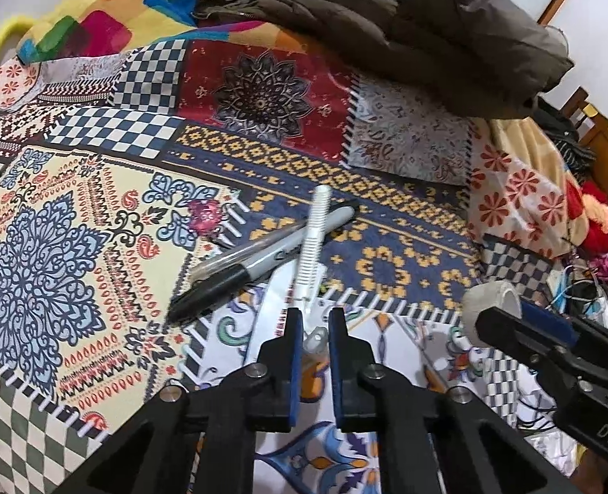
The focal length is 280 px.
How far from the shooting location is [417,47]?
0.216m

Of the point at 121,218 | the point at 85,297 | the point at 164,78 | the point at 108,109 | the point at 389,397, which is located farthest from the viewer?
the point at 164,78

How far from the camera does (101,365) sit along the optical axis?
0.350 feet

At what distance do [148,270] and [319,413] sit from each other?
0.122 metres

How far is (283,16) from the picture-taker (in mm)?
237

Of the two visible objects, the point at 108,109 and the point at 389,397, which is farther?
the point at 108,109

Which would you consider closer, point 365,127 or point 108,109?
point 108,109

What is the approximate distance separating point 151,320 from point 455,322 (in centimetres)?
20.2

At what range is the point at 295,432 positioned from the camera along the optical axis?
0.120 m

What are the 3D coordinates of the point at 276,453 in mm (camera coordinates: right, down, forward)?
(-15, 103, 111)

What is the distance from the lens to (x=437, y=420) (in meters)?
0.061

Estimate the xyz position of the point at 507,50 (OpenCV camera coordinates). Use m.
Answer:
(0.174, -0.172, 0.146)

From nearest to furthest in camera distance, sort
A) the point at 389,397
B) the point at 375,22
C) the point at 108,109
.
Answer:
the point at 389,397 → the point at 108,109 → the point at 375,22

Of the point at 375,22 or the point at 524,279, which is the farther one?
the point at 524,279

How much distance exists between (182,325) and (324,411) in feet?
0.287

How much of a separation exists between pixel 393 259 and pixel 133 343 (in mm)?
176

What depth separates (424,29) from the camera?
0.645ft

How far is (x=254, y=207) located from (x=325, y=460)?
0.525ft

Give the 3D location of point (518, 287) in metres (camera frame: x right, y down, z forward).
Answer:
(0.276, 0.053, 0.281)

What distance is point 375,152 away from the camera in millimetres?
285

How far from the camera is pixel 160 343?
0.125 metres

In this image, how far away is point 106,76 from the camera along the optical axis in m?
0.259

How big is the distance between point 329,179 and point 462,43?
0.636 feet
